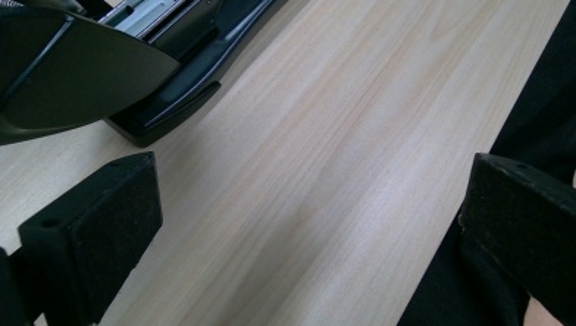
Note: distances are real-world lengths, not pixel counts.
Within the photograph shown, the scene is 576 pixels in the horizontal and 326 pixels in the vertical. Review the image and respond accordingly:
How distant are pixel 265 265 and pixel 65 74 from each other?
10.8 centimetres

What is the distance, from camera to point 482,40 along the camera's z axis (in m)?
0.205

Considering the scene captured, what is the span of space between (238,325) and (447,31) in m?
0.208

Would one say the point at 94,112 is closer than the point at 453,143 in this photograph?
Yes

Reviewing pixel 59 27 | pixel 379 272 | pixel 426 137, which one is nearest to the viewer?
pixel 59 27

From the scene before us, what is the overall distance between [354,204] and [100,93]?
121 millimetres

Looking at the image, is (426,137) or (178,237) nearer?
(178,237)

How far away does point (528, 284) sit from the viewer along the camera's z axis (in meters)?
0.075

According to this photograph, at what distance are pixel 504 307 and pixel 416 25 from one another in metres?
0.178

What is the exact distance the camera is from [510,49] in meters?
0.206

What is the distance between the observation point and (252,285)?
146 millimetres

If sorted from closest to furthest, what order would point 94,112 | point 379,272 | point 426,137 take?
1. point 94,112
2. point 379,272
3. point 426,137

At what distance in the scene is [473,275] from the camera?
0.620ft

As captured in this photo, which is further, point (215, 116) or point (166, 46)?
point (215, 116)

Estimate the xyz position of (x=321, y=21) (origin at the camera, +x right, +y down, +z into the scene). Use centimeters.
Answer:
(2.0, -8.4, 18.8)

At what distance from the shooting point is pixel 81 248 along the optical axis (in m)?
0.060

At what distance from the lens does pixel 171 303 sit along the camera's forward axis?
13.9cm

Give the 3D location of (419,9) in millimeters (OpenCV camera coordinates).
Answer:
(84, -98, 202)

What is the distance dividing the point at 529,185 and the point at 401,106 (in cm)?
11.6

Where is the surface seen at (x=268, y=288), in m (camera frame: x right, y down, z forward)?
(-0.009, 0.058, 0.146)

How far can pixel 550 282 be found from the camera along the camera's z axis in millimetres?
70

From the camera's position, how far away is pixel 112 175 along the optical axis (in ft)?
0.253
